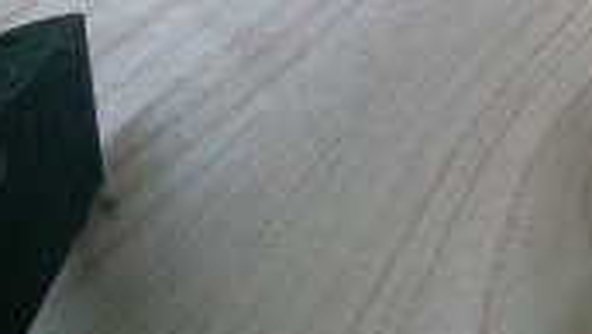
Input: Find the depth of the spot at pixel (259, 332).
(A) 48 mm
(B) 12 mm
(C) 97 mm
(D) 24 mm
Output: C
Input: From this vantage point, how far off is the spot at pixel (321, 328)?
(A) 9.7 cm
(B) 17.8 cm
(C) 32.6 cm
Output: A
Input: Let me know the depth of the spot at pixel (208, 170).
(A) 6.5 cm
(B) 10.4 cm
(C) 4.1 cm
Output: B
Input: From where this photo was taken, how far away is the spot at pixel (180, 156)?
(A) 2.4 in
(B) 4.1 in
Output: B
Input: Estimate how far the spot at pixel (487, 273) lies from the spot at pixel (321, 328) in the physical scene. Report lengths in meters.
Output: 0.023 m
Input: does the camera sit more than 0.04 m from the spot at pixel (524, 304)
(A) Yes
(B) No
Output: A
